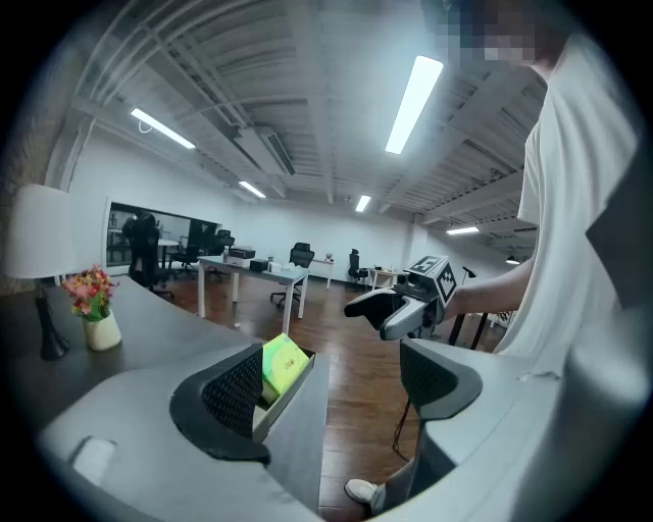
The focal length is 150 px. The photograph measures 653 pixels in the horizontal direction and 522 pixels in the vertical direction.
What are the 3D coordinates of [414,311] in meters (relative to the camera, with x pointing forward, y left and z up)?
(0.205, -0.126, -0.074)

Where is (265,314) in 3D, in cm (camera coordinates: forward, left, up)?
(219.5, 97.7, -81.2)

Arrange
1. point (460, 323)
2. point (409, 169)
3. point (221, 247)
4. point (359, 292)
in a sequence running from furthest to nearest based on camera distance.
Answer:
point (359, 292) → point (221, 247) → point (409, 169) → point (460, 323)

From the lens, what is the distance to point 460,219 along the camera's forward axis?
3.823 m

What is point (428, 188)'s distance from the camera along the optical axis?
3.048m

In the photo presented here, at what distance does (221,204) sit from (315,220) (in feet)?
10.970

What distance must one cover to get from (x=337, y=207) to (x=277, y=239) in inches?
89.41

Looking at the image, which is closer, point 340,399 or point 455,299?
point 455,299

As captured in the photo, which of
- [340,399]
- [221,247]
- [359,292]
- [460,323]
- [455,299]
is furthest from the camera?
[359,292]

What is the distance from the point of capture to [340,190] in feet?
13.823

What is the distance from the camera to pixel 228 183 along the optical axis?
3788 mm

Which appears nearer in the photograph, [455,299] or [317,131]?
[455,299]

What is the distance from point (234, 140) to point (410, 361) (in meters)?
3.498

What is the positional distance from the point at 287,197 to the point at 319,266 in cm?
261.2

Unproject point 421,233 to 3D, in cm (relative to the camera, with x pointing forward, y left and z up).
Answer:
(475.9, -315.4, 95.2)

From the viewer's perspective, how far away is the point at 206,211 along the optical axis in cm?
391.8

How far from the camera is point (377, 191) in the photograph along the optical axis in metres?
3.808

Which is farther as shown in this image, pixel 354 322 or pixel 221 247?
pixel 221 247

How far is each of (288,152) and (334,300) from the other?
3338mm

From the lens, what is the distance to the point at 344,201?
491.6cm

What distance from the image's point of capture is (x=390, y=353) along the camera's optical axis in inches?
66.07

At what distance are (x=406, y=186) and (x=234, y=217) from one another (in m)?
5.506

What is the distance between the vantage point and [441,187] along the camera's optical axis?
281.1 cm
